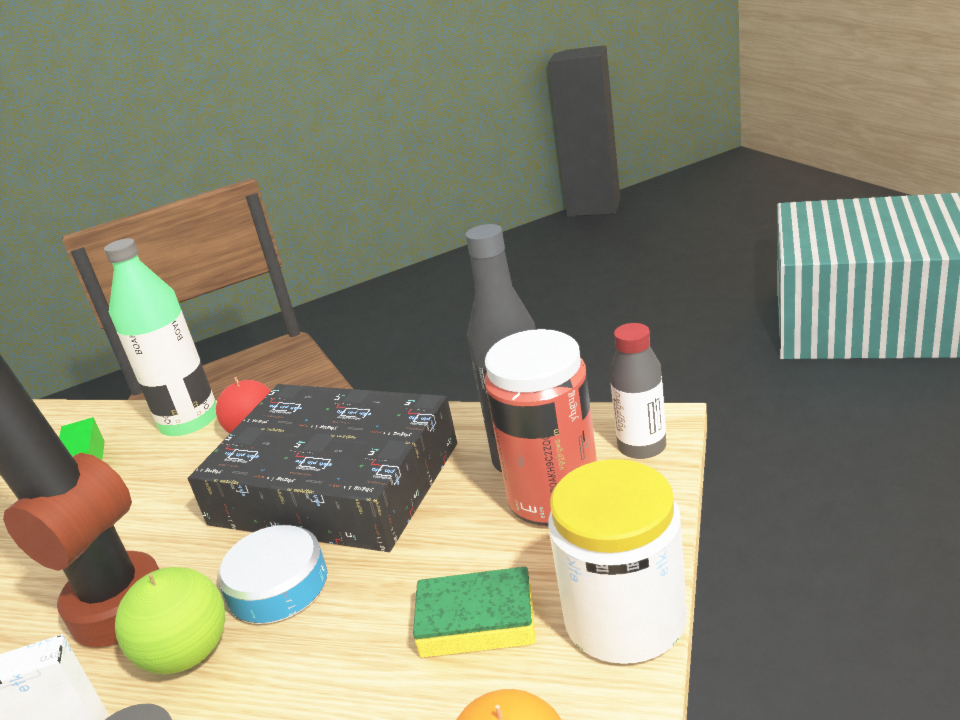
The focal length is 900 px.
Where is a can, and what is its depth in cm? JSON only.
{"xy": [272, 574], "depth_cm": 71.6}
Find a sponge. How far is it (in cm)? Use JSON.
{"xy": [474, 612], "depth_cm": 65.8}
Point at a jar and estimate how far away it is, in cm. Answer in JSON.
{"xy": [538, 416], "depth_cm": 69.7}
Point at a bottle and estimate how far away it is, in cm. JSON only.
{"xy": [637, 394], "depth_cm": 78.4}
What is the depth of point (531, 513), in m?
0.753
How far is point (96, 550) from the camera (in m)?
0.702
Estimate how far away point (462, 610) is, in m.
0.661
